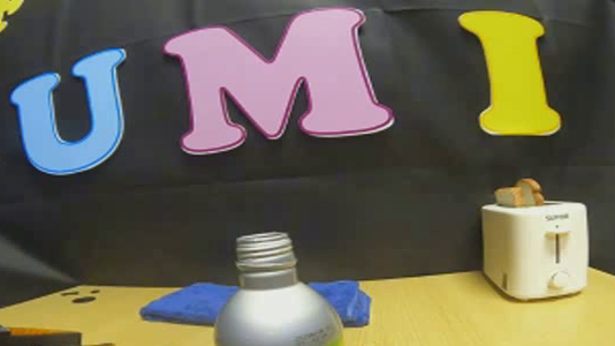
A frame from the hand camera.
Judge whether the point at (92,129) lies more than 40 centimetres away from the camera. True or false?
true
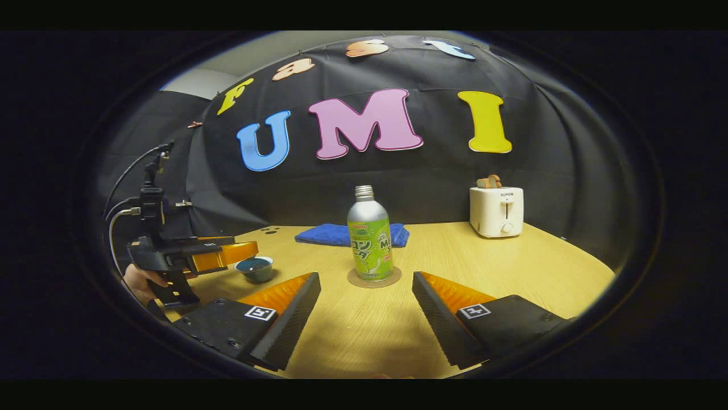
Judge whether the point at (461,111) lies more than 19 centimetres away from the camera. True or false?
true
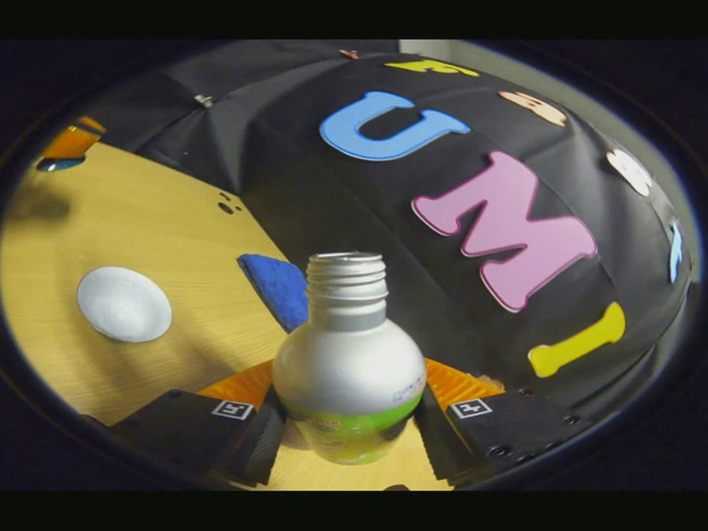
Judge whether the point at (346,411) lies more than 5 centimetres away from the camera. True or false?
true
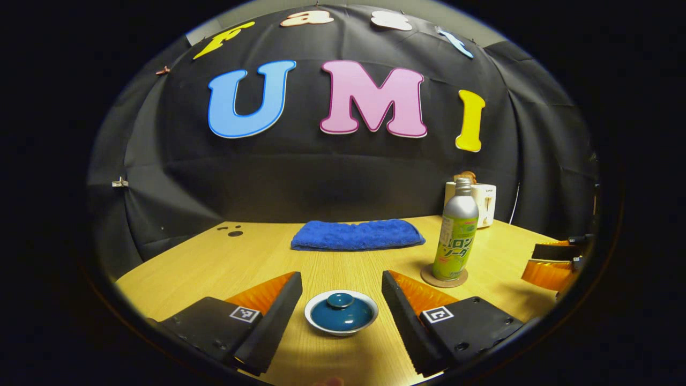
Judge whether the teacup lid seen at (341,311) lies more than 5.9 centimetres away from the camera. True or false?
true
